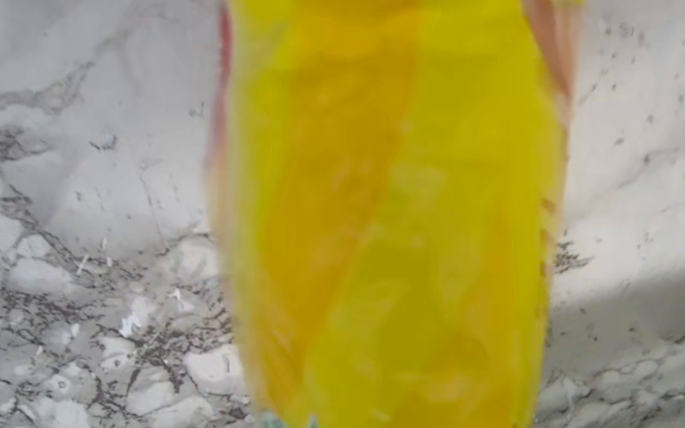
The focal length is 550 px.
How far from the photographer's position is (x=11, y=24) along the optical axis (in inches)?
11.17

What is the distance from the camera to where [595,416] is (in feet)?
0.667

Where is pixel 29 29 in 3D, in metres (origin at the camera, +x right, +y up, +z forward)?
(-0.134, 0.074, 0.281)

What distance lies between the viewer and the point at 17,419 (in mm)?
295

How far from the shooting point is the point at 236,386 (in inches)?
10.01

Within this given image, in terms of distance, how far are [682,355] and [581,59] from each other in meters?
0.114

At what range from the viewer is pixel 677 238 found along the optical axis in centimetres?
19.2

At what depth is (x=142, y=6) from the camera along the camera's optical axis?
0.859 feet

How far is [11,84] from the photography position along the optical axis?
0.285 metres

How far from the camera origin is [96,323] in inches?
10.91

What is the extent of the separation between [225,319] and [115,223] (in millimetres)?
65

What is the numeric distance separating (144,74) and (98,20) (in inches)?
1.17

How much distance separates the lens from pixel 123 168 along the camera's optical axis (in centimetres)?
26.8

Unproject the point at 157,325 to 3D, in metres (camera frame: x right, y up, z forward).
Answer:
(-0.082, -0.050, 0.267)

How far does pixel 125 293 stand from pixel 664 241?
0.770 feet

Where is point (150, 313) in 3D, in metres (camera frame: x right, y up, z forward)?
(-0.085, -0.045, 0.267)
